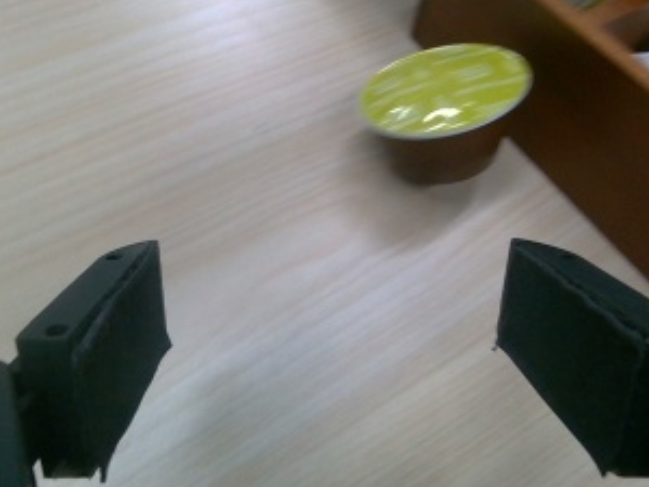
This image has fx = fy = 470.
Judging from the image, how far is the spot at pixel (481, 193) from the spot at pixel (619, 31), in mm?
66 mm

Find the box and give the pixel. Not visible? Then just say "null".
(626, 163)

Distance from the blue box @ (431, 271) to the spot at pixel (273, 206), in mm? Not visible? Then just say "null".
null

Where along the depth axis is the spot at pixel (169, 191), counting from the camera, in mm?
169 mm

